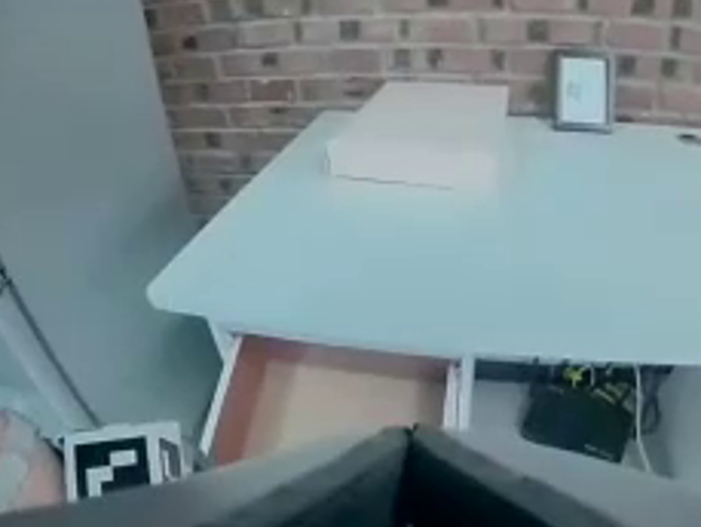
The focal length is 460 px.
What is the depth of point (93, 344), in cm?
74.6
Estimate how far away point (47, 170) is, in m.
0.64
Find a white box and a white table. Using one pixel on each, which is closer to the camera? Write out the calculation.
White box: pixel (420, 148), depth ≈ 62.4 cm
White table: pixel (662, 258), depth ≈ 48.8 cm
Comparison: 48.8 < 62.4
Closer: white table
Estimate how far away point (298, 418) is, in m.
0.61
